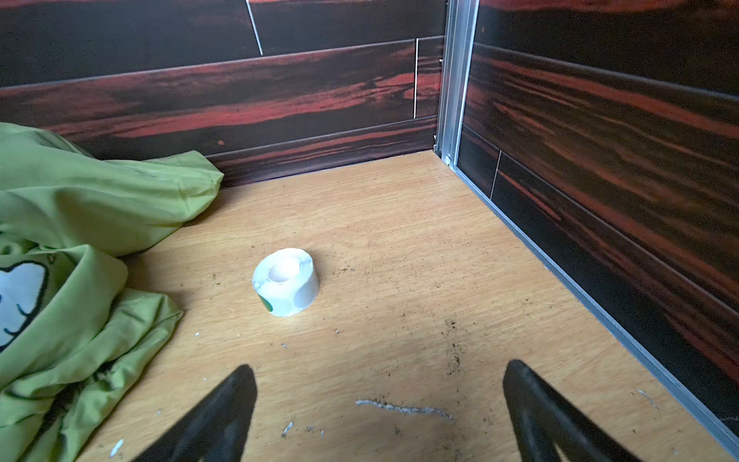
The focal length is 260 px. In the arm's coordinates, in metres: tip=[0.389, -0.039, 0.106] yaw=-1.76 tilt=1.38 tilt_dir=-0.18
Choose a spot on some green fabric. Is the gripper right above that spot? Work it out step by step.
Green fabric: pixel (86, 210)
Where the gripper would land: (384, 456)
Error right in the image ≈ -0.275 m
Error up in the image ≈ 0.162 m
Image right, in the arm's axes = (cos(yaw), sin(yaw)) = (cos(-1.76), sin(-1.76)) = (-0.188, -0.982)
Image up, in the arm's axes = (-sin(yaw), cos(yaw)) = (0.982, -0.188)
Move = error right × image right + error up × image up = -0.275 × (-0.188, -0.982) + 0.162 × (0.982, -0.188) = (0.211, 0.240) m
New position = tip + move = (0.389, -0.039) + (0.211, 0.240) = (0.600, 0.201) m
Length of the move = √(0.211² + 0.240²) = 0.320 m
Lined up (within 0.02 m)? 0.320 ≥ 0.02, so no
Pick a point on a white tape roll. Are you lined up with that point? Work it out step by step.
White tape roll: pixel (286, 280)
Where the gripper would land: (384, 456)
Error right in the image ≈ -0.084 m
Error up in the image ≈ 0.113 m
Image right, in the arm's axes = (cos(yaw), sin(yaw)) = (cos(-1.76), sin(-1.76)) = (-0.188, -0.982)
Image up, in the arm's axes = (-sin(yaw), cos(yaw)) = (0.982, -0.188)
Move = error right × image right + error up × image up = -0.084 × (-0.188, -0.982) + 0.113 × (0.982, -0.188) = (0.127, 0.061) m
New position = tip + move = (0.389, -0.039) + (0.127, 0.061) = (0.516, 0.022) m
Length of the move = √(0.127² + 0.061²) = 0.141 m
Lined up (within 0.02 m)? 0.141 ≥ 0.02, so no
